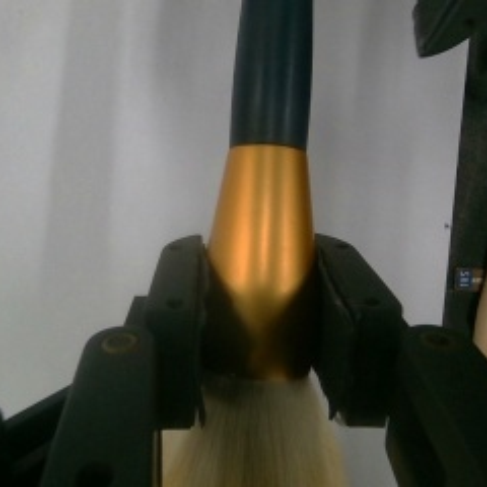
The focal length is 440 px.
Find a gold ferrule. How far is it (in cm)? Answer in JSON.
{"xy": [258, 331], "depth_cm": 7.3}
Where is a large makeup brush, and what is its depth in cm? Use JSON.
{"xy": [262, 445], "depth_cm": 6.7}
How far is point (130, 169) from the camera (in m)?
0.158
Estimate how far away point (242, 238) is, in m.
0.075
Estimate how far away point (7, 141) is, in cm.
14.9
